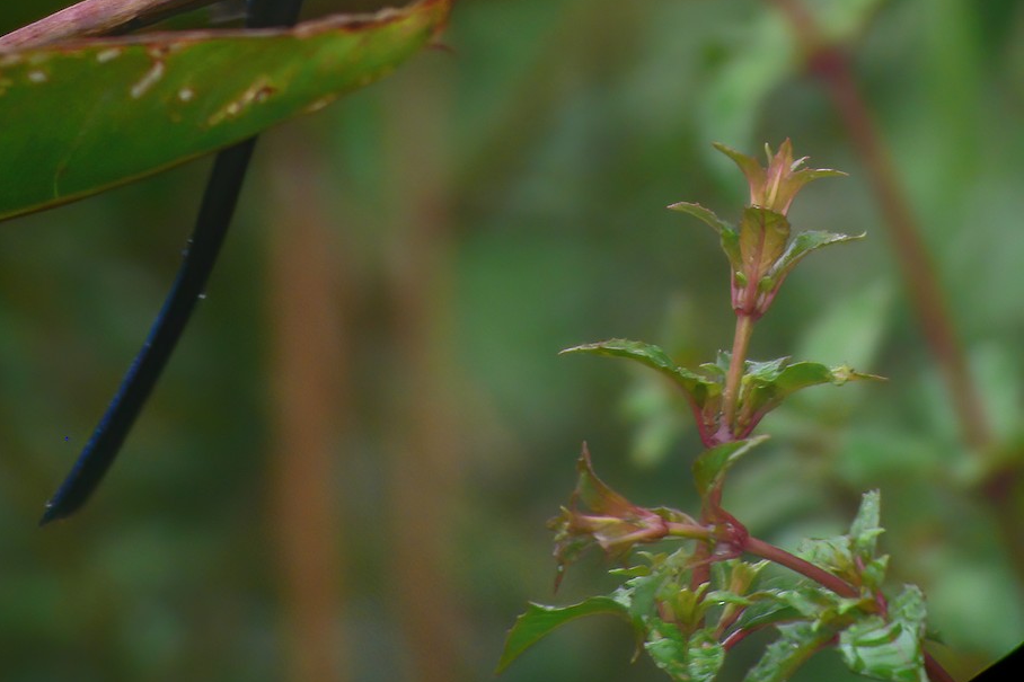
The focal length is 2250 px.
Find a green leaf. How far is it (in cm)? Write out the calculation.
Position in the image: (658, 363)
Opposite edges: (564, 348), (720, 390)
Apparent size = √((720 − 564)² + (390 − 348)²) = 162 px
Real size ≈ 2.6 cm
Distance = focal length × real size ÷ apparent size = 2250 × 2.6 ÷ 162 = 36.1 cm
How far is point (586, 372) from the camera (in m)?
0.546
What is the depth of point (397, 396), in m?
0.566
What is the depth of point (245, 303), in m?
0.553
